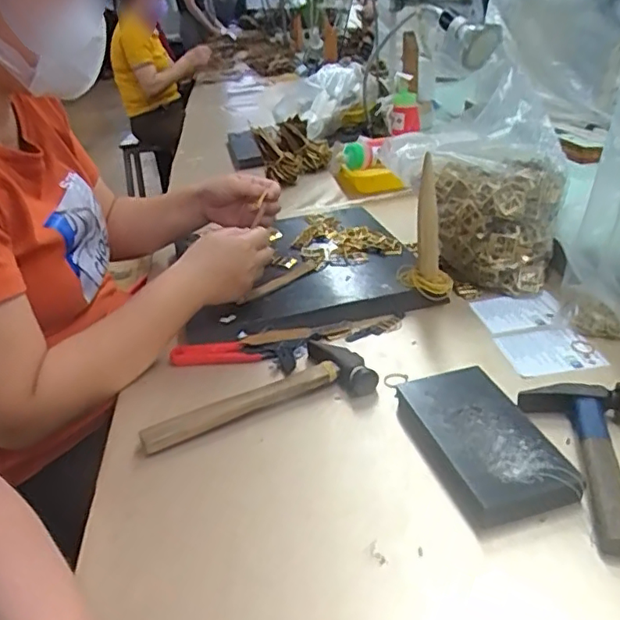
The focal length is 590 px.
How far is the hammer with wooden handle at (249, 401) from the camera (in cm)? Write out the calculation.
Endpoints: (138, 436), (375, 371)
Physical span ≈ 23.4 cm
Apparent span = sqrt((375 - 138)^2 + (436 - 371)^2) = 246 px
Distance = focal length * physical span / apparent span = 590 * 23.4 / 246 = 56.1 cm
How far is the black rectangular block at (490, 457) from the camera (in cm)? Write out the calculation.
Endpoints: (440, 373), (537, 514)
Physical span ≈ 13.7 cm
Apparent span = sqrt((537 - 440)^2 + (514 - 373)^2) = 171 px
Distance = focal length * physical span / apparent span = 590 * 13.7 / 171 = 47.3 cm
